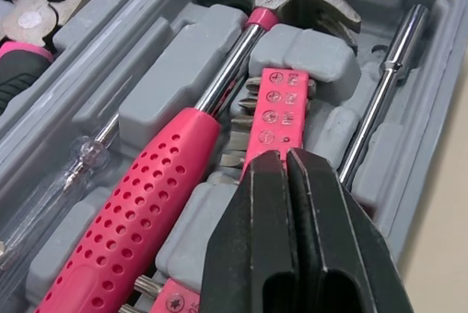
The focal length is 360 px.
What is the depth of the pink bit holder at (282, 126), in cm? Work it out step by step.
Real size ~ 1.7 cm
Edge pixels: (252, 121), (303, 131)
Apparent size = sqrt((303 - 252)**2 + (131 - 121)**2) = 52 px
Depth = focal length * real size / apparent size = 360 * 1.7 / 52 = 11.8 cm
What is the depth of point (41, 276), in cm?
10.2
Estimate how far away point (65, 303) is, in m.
0.094
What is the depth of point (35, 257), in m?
0.107
